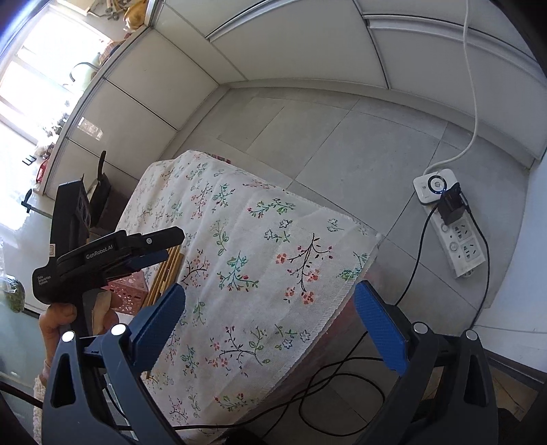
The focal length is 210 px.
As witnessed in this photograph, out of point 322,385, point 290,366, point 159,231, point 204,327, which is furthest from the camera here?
point 322,385

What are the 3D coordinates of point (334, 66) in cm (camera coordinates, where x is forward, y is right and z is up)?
(44.7, 18.3, 45.2)

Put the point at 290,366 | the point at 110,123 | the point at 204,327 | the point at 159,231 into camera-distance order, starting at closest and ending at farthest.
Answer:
the point at 290,366, the point at 159,231, the point at 204,327, the point at 110,123

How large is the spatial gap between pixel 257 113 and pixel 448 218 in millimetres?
834

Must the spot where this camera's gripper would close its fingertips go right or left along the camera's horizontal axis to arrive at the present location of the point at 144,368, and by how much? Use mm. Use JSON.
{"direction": "left", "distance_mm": 51}

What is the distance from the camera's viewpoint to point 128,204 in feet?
1.831

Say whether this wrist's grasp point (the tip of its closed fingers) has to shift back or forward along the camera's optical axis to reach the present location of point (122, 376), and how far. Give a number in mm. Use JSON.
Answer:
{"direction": "back", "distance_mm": 90}

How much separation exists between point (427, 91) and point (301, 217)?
0.448 metres

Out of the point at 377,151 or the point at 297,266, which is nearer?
the point at 297,266

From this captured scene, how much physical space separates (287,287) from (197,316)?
0.420ft

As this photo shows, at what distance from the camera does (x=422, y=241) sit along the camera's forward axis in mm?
332

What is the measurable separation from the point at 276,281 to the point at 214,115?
4.051 feet

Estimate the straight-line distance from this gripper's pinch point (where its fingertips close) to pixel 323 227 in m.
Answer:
0.080

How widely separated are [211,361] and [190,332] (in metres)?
0.050

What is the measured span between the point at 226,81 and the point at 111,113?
707 millimetres

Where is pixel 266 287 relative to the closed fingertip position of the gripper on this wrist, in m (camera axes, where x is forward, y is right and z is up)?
(0.058, -0.004, -0.019)

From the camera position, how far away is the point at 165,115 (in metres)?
1.041

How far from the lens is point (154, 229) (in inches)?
14.87

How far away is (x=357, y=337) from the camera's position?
34.1 centimetres

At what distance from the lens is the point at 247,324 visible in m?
0.183

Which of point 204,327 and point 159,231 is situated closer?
point 159,231

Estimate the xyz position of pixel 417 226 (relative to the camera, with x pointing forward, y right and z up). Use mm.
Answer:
(347, 295, 0)

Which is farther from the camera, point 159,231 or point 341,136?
point 341,136

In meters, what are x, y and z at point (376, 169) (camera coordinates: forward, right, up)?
(0.443, 0.252, 0.134)

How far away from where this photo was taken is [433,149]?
0.364 metres

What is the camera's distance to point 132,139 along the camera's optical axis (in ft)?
3.232

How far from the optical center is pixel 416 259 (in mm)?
329
